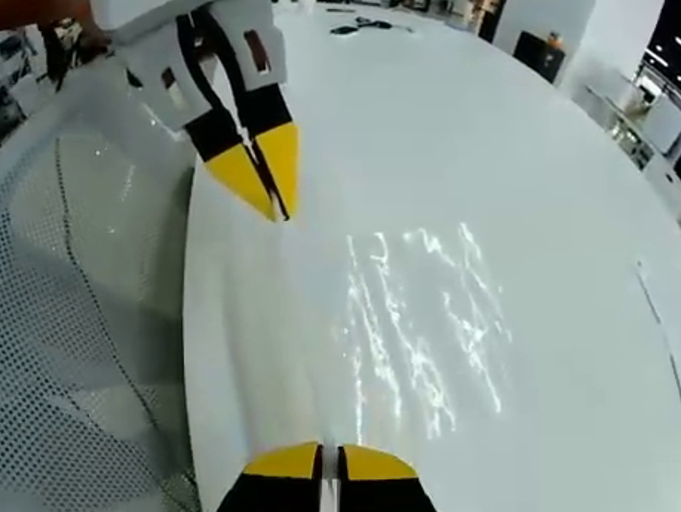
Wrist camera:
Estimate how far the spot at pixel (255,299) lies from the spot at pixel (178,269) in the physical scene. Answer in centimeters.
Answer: My estimate is 8.0 cm.
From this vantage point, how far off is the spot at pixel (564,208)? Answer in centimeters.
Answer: It's about 35.2 cm away.
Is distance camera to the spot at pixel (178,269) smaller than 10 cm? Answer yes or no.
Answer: no
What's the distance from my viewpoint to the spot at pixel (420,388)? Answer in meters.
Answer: The spot at pixel (420,388) sits about 0.192 m away.
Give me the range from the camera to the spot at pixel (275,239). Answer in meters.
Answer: Approximately 0.249 m.
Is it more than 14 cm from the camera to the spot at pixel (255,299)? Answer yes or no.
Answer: yes
